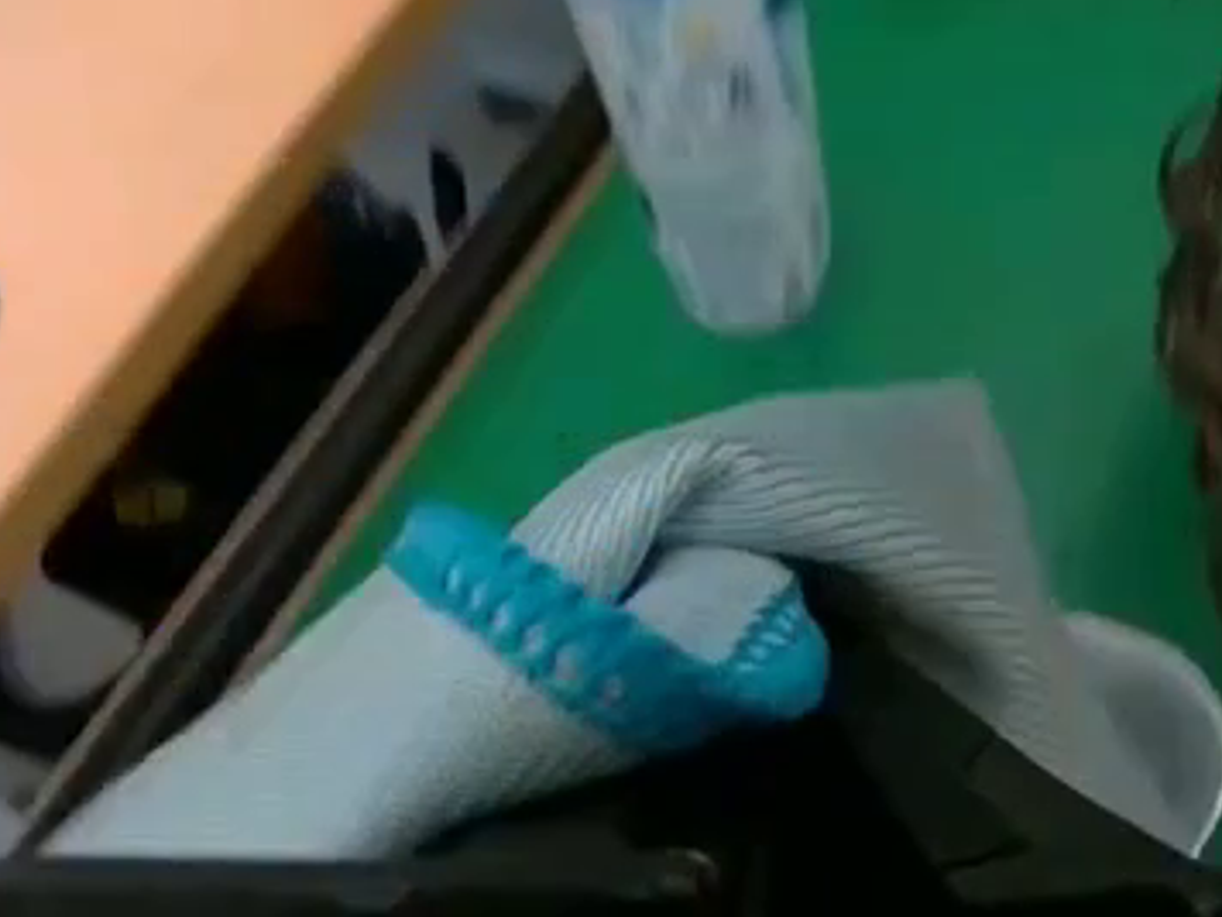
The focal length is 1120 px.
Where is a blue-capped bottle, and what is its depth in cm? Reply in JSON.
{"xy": [684, 66], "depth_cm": 27.6}
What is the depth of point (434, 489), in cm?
38.4
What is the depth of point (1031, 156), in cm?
38.7
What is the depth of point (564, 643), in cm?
6.6
